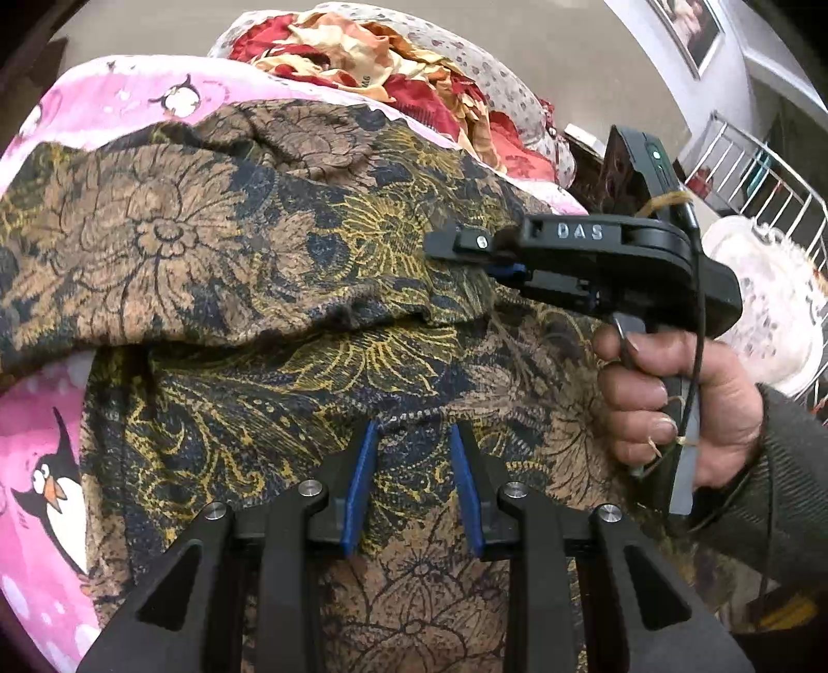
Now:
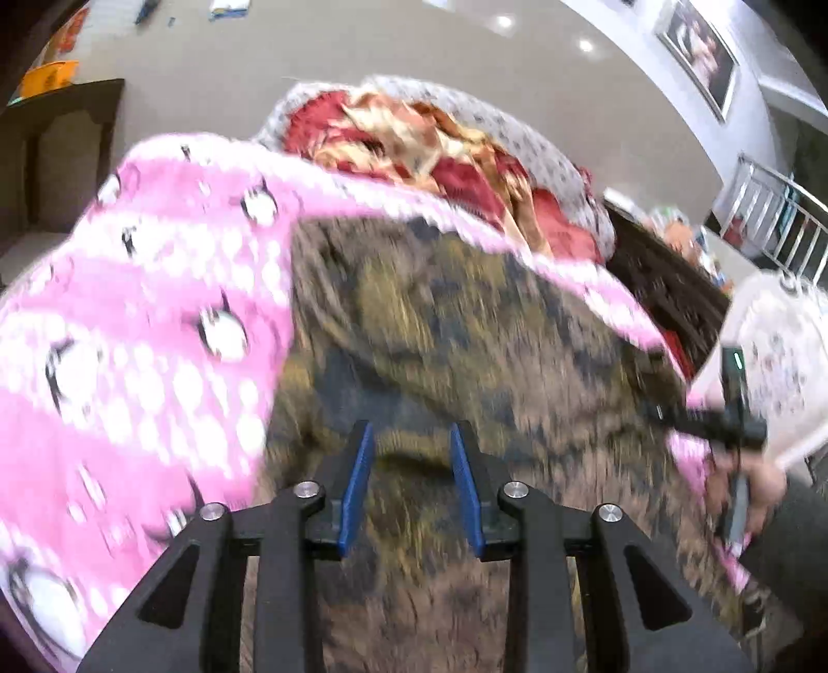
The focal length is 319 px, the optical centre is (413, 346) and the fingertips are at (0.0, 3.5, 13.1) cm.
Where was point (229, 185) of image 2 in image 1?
[150, 87]
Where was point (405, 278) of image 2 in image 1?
[343, 160]
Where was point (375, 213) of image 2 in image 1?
[312, 97]
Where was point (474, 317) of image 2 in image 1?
[426, 203]
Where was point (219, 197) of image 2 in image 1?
[138, 100]
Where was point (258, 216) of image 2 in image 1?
[177, 108]
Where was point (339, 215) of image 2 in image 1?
[268, 98]
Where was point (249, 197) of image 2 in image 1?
[170, 93]
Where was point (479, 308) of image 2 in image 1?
[433, 194]
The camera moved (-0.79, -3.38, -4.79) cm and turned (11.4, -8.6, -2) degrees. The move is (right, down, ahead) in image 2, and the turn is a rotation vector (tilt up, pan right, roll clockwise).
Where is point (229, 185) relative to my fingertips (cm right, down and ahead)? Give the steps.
In image 1: (150, 87)
Lens distortion: too large to triangulate
Depth by eye ~ 22.8 cm
Right of the camera ~ -16.9 cm
Down from the camera ~ -14.8 cm
From the fingertips = (right, down, depth) - fingertips = (-16.9, -14.8, 22.8) - (0.0, 3.5, 13.1) = (-16.9, -18.3, 9.7) cm
Between the fingers? no
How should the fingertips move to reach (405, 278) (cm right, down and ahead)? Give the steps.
In image 1: (343, 160)
Lens distortion: too large to triangulate
Depth by eye ~ 27.1 cm
Right of the camera = (x - centre x) * depth / focal length = (405 - 413) * 27.1 / 319 = -0.7 cm
Down from the camera = (y - centre y) * depth / focal length = (278 - 346) * 27.1 / 319 = -5.8 cm
From the fingertips = (right, down, depth) - fingertips = (-0.7, -5.8, 27.1) - (0.0, 3.5, 13.1) = (-0.7, -9.3, 14.0) cm
Between the fingers? no
